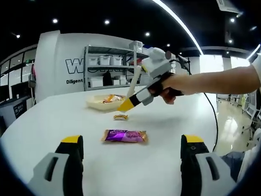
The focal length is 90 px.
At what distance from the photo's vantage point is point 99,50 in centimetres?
229.0

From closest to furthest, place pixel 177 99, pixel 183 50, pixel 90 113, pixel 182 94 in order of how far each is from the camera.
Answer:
pixel 182 94, pixel 90 113, pixel 177 99, pixel 183 50

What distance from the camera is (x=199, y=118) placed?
0.739 ft

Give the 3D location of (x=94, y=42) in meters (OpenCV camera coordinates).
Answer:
(-1.223, -1.835, 2.346)

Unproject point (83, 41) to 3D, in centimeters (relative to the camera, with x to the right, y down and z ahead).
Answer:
(-151.6, -181.0, 214.7)

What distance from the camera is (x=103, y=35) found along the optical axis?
8.080 ft

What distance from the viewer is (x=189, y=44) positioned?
3290 millimetres

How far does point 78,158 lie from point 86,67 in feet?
7.378

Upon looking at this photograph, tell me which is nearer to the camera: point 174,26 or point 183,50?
point 174,26

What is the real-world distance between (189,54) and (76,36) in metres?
5.753

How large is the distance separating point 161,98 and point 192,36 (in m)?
3.444

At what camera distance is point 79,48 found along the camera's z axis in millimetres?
2127

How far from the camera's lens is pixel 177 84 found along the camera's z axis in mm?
196

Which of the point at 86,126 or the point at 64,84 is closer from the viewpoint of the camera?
the point at 86,126

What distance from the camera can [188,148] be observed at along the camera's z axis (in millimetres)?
65

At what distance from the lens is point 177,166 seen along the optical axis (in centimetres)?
9.0

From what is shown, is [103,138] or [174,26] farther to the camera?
[174,26]

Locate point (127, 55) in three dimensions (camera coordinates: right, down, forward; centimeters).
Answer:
(-11.5, -160.9, 306.6)

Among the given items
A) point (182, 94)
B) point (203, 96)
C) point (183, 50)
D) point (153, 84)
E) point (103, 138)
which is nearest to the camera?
point (103, 138)

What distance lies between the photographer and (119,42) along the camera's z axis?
2.864 meters

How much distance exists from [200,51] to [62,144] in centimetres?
553.1

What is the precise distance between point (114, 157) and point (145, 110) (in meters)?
0.241

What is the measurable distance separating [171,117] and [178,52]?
5.603 m
